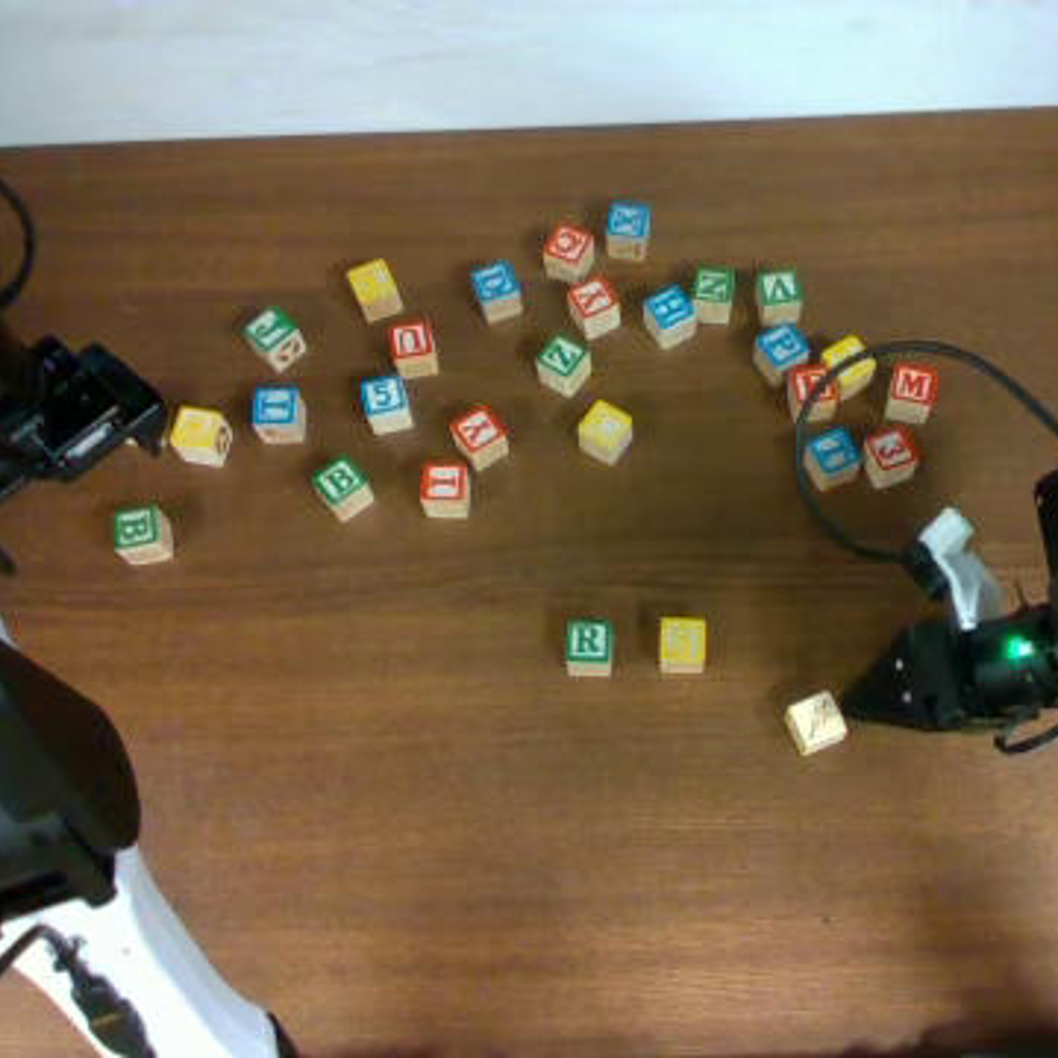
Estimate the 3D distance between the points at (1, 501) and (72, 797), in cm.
25.5
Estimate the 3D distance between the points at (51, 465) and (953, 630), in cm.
51.6
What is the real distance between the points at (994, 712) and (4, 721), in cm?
55.5
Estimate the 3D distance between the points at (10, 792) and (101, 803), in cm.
3.8
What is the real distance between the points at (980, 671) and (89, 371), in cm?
53.6
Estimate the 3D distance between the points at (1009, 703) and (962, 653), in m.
0.04
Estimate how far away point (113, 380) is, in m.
0.75
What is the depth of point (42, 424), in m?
0.69
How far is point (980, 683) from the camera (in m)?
0.81
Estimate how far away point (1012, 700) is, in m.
0.80
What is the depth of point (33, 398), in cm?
67.5
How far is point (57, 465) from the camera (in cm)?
71.2
